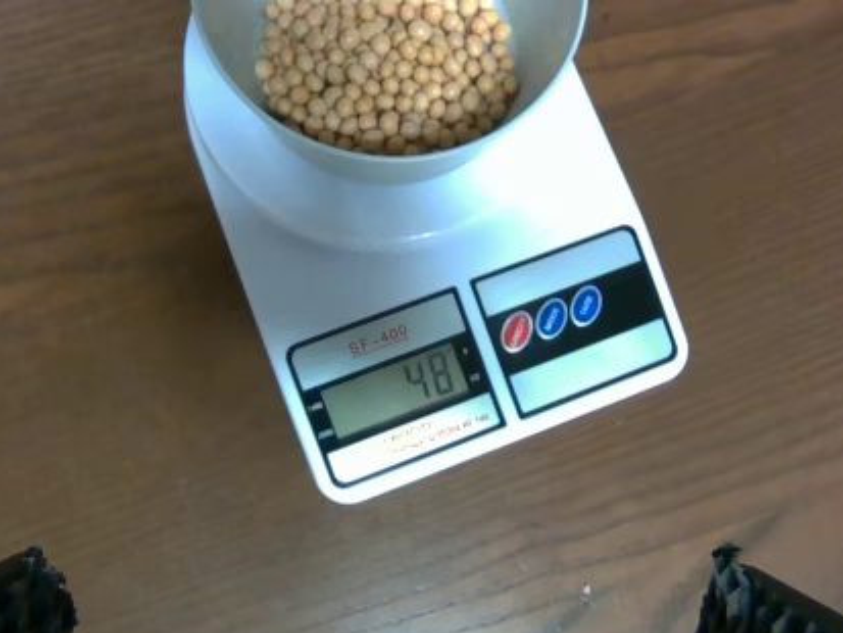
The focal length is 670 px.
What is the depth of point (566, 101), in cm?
26.2
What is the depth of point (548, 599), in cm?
25.9
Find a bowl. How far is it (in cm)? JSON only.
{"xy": [394, 166], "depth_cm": 19.7}
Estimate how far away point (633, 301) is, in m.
0.258
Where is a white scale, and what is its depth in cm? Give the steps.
Pixel: (462, 303)
Edge pixels: (241, 276), (608, 142)
Apparent size = √((608 - 241)² + (276 - 142)²) = 391 px
True size ≈ 15.2 cm
Distance = focal length · true size / apparent size = 670 · 15.2 / 391 = 26.0 cm
